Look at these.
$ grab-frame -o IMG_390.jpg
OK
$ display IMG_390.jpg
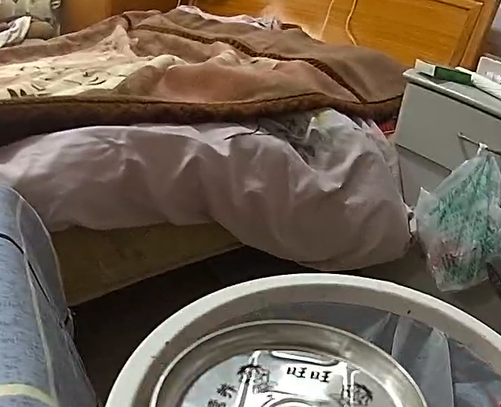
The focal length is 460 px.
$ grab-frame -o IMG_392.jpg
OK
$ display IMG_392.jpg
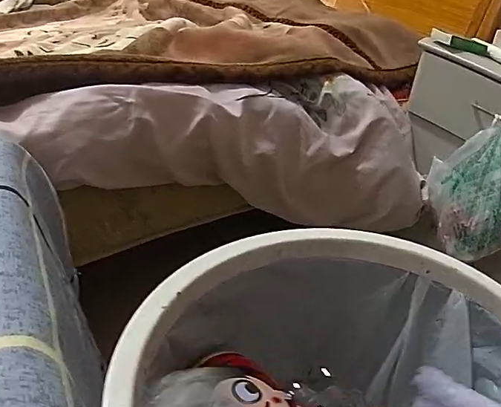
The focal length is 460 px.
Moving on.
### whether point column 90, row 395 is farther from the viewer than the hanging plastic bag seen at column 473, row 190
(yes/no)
No

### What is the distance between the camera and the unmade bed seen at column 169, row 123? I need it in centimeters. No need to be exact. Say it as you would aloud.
Sixty-one centimetres

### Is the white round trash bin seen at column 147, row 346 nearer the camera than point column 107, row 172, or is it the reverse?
The white round trash bin seen at column 147, row 346

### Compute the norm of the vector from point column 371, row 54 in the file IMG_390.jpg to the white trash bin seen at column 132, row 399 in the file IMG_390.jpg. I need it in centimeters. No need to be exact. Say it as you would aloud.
One hundred ten centimetres

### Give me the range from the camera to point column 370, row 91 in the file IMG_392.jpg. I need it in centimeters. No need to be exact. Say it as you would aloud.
Eighty-three centimetres

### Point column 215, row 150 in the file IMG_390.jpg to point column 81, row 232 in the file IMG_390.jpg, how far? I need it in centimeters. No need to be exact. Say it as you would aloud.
Twenty-two centimetres

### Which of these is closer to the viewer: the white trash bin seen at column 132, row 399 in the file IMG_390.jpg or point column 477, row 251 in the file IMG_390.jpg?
The white trash bin seen at column 132, row 399 in the file IMG_390.jpg

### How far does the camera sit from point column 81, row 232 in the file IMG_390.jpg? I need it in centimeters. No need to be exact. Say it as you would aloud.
Sixty centimetres

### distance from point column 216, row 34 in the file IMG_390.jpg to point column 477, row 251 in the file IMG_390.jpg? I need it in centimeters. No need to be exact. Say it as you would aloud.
One hundred seven centimetres

